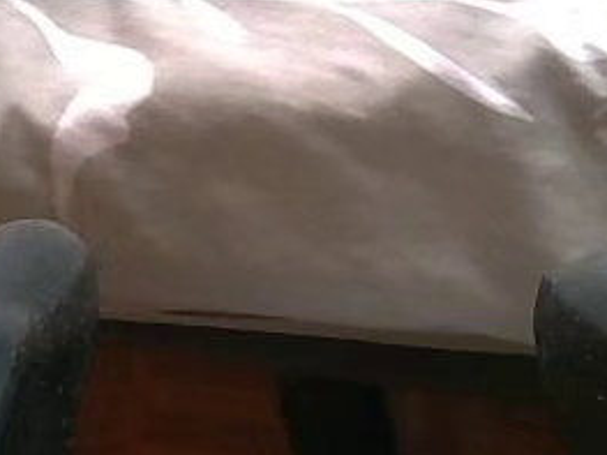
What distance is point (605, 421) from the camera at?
8.8 cm
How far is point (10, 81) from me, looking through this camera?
24.0 cm
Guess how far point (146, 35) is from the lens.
23.9 cm
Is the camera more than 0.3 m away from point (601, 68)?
No
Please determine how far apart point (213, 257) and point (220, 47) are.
6.0 cm
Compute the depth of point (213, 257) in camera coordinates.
26.2 cm
